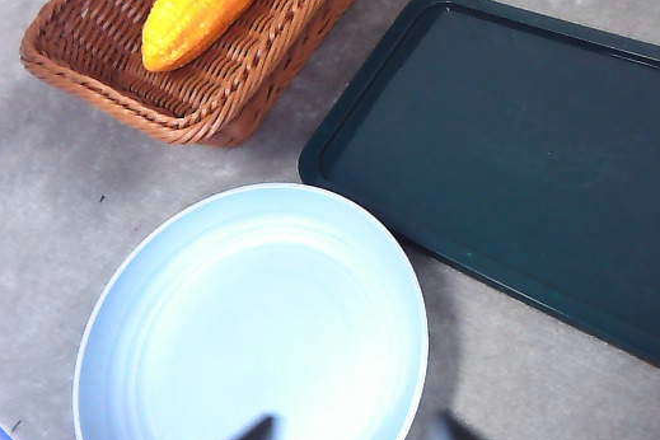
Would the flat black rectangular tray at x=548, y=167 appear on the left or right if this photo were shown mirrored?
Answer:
Left
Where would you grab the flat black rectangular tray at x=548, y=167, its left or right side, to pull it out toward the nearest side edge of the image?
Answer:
Right
